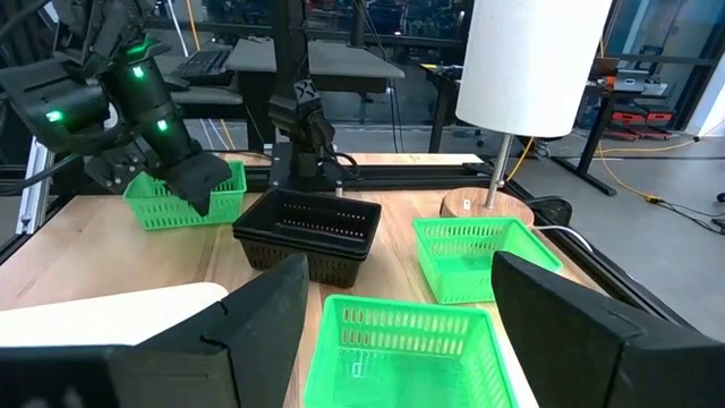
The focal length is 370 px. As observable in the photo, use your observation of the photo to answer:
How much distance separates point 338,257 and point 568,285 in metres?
0.329

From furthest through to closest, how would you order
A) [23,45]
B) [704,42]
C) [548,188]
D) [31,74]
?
[704,42] > [548,188] > [23,45] > [31,74]

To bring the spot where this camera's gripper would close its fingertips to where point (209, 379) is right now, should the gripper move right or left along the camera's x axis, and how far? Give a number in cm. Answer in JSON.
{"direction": "left", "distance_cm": 3.4}

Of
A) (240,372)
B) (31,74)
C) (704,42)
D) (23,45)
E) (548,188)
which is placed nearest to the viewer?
(240,372)

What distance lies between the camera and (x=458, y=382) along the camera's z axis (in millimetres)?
329

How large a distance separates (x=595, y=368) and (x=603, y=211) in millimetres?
3000

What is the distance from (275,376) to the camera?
0.257 feet

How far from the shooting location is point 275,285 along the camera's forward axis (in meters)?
0.080

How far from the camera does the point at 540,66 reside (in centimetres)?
42.1

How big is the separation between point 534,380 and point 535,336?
0.011 m

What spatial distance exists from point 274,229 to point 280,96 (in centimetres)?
21.0

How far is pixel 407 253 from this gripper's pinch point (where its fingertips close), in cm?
39.8

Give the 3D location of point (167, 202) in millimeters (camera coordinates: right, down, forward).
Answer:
(-268, -2, 477)

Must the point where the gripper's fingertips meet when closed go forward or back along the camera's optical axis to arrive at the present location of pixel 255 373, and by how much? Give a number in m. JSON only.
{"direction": "back", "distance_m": 0.041}

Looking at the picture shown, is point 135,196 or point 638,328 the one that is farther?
point 135,196

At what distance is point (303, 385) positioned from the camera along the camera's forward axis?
0.319m

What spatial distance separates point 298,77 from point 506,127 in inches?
12.02

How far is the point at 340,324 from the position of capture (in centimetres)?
34.2

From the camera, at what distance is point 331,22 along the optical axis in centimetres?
280.7

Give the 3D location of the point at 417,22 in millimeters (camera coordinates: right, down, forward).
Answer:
(413, -1670, 3353)

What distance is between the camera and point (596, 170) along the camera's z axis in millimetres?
3273

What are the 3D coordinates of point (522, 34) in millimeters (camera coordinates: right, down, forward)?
(171, -193, 415)

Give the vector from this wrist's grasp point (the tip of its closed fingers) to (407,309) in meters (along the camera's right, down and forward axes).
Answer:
(0.021, 0.078, 0.227)

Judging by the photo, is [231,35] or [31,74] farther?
[231,35]

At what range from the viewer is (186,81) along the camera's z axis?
939 mm

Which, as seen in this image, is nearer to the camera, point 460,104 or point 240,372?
point 240,372

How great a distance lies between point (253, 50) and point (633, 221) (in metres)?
2.636
